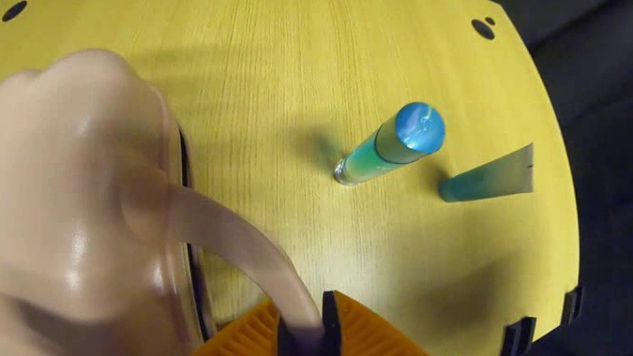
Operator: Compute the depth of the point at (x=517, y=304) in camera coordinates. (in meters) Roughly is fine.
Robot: 0.32
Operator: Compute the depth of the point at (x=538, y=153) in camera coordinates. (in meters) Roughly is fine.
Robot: 0.38
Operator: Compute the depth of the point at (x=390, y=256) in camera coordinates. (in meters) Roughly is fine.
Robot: 0.29
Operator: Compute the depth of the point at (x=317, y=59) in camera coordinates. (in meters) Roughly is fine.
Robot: 0.31
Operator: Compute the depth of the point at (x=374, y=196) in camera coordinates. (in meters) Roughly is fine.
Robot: 0.30
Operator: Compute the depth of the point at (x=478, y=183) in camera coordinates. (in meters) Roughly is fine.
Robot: 0.27
